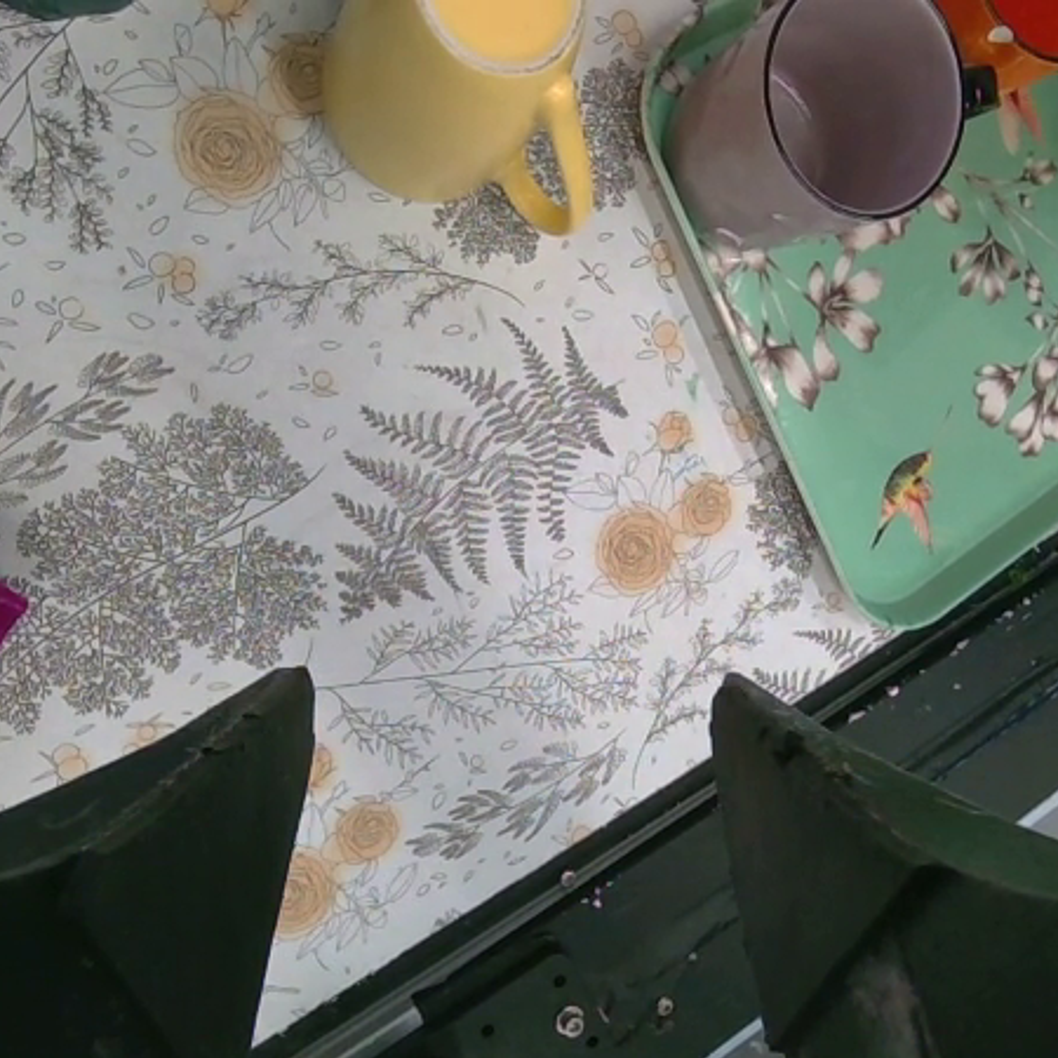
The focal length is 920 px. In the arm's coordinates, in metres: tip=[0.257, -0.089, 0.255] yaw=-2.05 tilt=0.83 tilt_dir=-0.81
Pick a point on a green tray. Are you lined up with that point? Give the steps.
Green tray: at (967, 363)
Where the gripper would land if lowered straight down: (315, 564)
Gap right in the image ~ 0.329 m
Gap up in the image ~ 0.099 m
Image right, in the arm's axes = (cos(yaw), sin(yaw)) = (cos(-2.05), sin(-2.05)) = (-0.461, -0.887)
Image up, in the arm's axes = (-sin(yaw), cos(yaw)) = (0.887, -0.461)
Move = gap right * image right + gap up * image up = 0.329 * (-0.461, -0.887) + 0.099 * (0.887, -0.461) = (-0.064, -0.337) m
New position = tip + move = (0.257, -0.089) + (-0.064, -0.337) = (0.193, -0.426) m
Distance to move = sqrt((-0.064)**2 + (-0.337)**2) = 0.343 m
Lined up (within 0.02 m)? 0.343 >= 0.02, so no
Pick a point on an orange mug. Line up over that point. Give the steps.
Orange mug: at (1028, 41)
Where the gripper would land if lowered straight down: (315, 564)
Gap right in the image ~ 0.261 m
Gap up in the image ~ 0.208 m
Image right, in the arm's axes = (cos(yaw), sin(yaw)) = (cos(-2.05), sin(-2.05)) = (-0.461, -0.887)
Image up, in the arm's axes = (-sin(yaw), cos(yaw)) = (0.887, -0.461)
Move = gap right * image right + gap up * image up = 0.261 * (-0.461, -0.887) + 0.208 * (0.887, -0.461) = (0.064, -0.327) m
New position = tip + move = (0.257, -0.089) + (0.064, -0.327) = (0.321, -0.416) m
Distance to move = sqrt(0.064**2 + (-0.327)**2) = 0.333 m
Lined up before the move (within 0.02 m)? 0.333 >= 0.02, so no
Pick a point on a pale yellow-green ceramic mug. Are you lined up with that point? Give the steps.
Pale yellow-green ceramic mug: at (445, 88)
Where the gripper would land if lowered straight down: (315, 564)
Gap right in the image ~ 0.029 m
Gap up in the image ~ 0.157 m
Image right, in the arm's axes = (cos(yaw), sin(yaw)) = (cos(-2.05), sin(-2.05)) = (-0.461, -0.887)
Image up, in the arm's axes = (-sin(yaw), cos(yaw)) = (0.887, -0.461)
Move = gap right * image right + gap up * image up = 0.029 * (-0.461, -0.887) + 0.157 * (0.887, -0.461) = (0.126, -0.098) m
New position = tip + move = (0.257, -0.089) + (0.126, -0.098) = (0.383, -0.187) m
Distance to move = sqrt(0.126**2 + (-0.098)**2) = 0.160 m
Lined up (within 0.02 m)? 0.160 >= 0.02, so no
